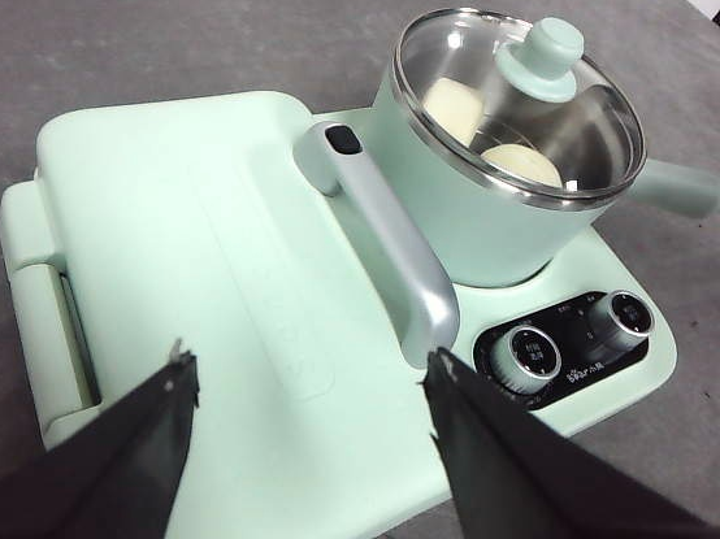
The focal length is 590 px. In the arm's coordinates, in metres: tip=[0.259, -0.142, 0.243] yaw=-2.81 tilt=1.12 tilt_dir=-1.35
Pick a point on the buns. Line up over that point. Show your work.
Buns: at (456, 108)
Going straight down, the gripper lands at: (239, 525)
Offset right in the image ≈ 0.106 m
Offset up in the image ≈ 0.228 m
Image right, in the arm's axes = (cos(yaw), sin(yaw)) = (cos(-2.81), sin(-2.81)) = (-0.946, -0.326)
Image up, in the arm's axes = (-sin(yaw), cos(yaw)) = (0.326, -0.946)
Move = offset right · image right + offset up · image up = 0.106 · (-0.946, -0.326) + 0.228 · (0.326, -0.946) = (-0.026, -0.250) m
Target = tip + move = (0.259, -0.142) + (-0.026, -0.250) = (0.233, -0.392) m
Distance to move = √((-0.026)² + (-0.250)²) = 0.251 m
Lined up before moving (within 0.02 m)? 0.251 ≥ 0.02, so no
